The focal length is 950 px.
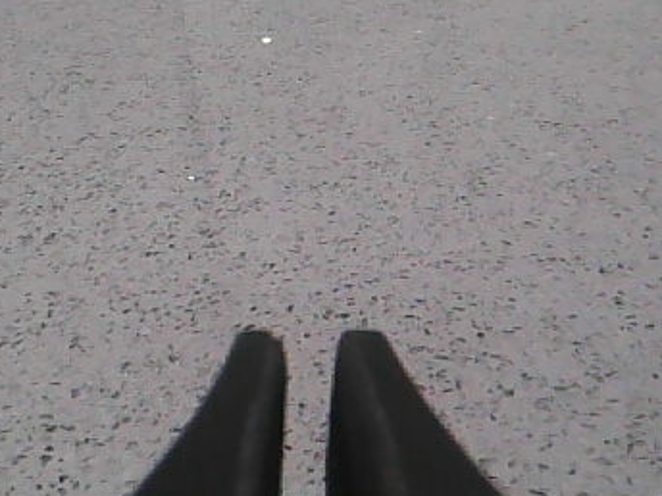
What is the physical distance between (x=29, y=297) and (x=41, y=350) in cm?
2.7

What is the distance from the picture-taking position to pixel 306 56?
0.425 metres

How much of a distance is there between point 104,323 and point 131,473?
57 millimetres

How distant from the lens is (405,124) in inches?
14.17

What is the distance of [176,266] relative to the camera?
28.5cm

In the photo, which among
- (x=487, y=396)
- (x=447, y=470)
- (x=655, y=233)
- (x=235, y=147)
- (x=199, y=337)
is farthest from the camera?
(x=235, y=147)

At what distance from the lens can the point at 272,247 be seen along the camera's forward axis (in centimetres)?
29.1

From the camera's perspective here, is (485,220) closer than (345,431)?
No

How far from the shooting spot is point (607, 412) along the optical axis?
0.227m

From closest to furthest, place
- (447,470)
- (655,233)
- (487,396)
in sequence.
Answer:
(447,470) → (487,396) → (655,233)

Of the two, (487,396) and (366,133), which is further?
(366,133)

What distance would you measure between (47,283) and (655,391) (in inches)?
6.64

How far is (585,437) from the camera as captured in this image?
221mm

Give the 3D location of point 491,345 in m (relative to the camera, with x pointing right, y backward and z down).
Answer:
(0.041, -0.248, 0.024)

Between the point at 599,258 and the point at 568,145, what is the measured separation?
72 millimetres

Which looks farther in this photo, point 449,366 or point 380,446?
point 449,366

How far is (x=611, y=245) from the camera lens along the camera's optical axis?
0.929 ft

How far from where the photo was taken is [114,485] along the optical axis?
21.5 centimetres

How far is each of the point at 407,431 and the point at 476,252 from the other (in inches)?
7.74

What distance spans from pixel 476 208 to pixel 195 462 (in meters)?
0.230

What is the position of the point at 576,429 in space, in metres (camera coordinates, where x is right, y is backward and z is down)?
(0.055, -0.223, 0.040)

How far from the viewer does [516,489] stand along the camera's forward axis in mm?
209

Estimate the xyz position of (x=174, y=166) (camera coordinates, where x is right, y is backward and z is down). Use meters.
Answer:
(-0.057, -0.339, -0.029)
